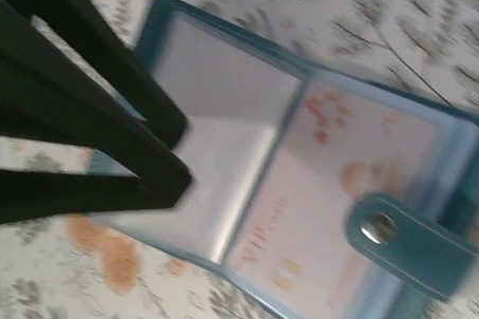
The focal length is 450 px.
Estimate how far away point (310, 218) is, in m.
0.178
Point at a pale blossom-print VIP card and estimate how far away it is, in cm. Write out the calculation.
Location: (357, 146)
Edge pixels: (280, 303), (380, 103)
Apparent size = sqrt((380 - 280)^2 + (303 - 103)^2) = 224 px
True size ≈ 8.6 cm
Depth = focal length * true size / apparent size = 450 * 8.6 / 224 = 17.3 cm
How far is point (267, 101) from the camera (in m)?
0.195
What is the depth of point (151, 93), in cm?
14.8
